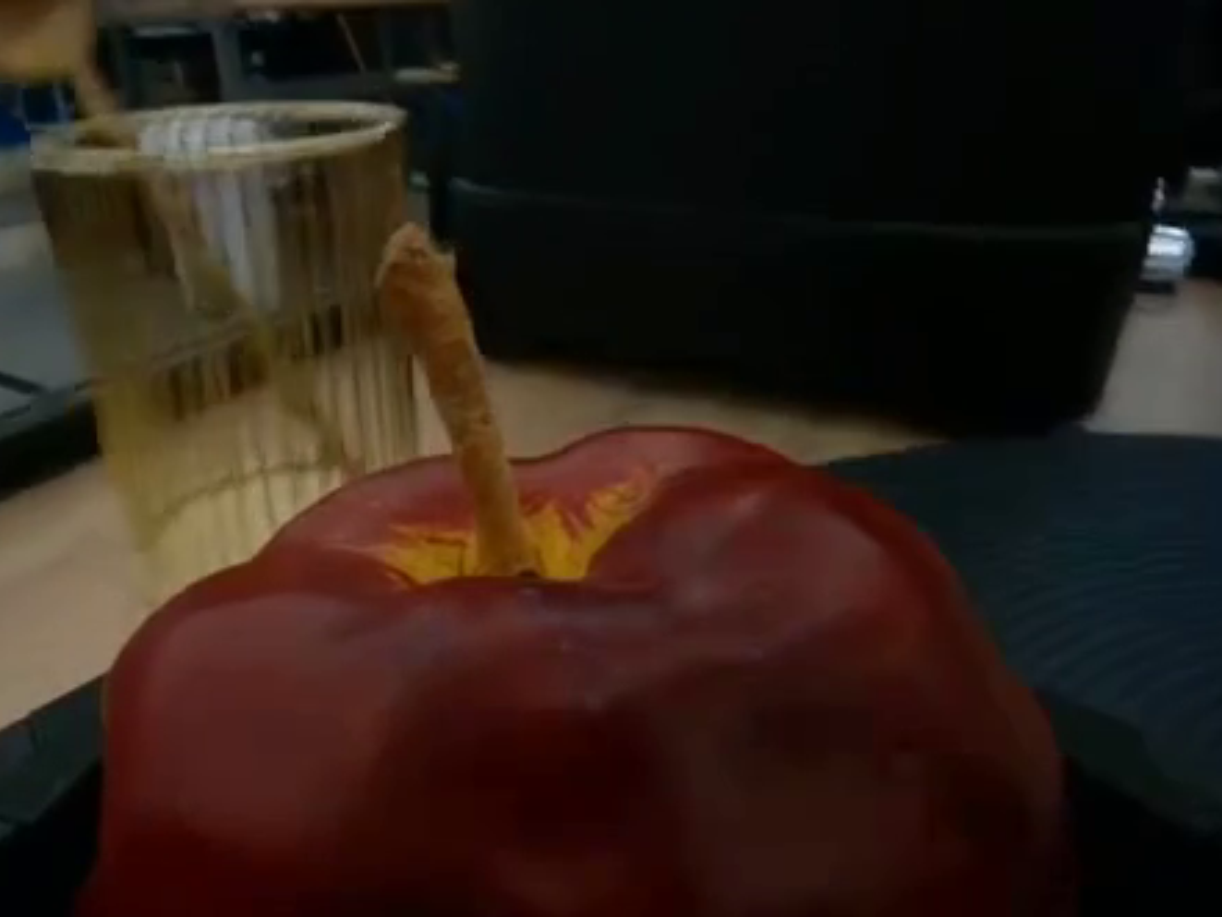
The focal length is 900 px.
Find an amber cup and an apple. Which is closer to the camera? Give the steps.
Amber cup: at (228, 331), depth: about 18.2 cm
Apple: at (572, 732), depth: about 5.8 cm
Depths: 5.8 < 18.2
Answer: apple
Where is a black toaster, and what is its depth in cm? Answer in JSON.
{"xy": [807, 195], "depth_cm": 26.7}
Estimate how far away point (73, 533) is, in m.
0.231
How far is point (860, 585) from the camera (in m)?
0.066
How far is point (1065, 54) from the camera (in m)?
0.229
